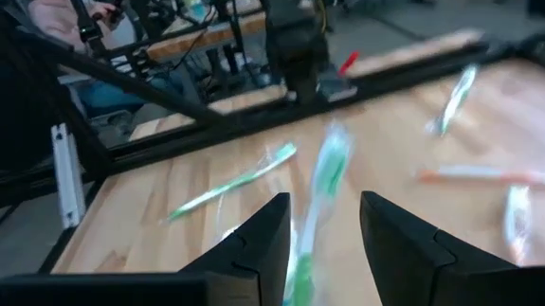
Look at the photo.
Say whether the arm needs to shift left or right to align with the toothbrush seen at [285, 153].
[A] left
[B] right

[A] left

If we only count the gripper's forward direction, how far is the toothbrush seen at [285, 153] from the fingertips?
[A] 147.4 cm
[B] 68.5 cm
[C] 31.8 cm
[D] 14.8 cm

[C] 31.8 cm

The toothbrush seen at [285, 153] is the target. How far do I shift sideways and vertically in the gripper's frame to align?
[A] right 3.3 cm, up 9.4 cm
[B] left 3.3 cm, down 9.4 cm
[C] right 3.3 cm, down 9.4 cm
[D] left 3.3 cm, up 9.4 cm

[B] left 3.3 cm, down 9.4 cm

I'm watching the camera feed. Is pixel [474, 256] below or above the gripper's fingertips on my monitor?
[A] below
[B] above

[A] below

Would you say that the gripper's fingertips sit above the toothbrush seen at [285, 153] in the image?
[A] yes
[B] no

[B] no

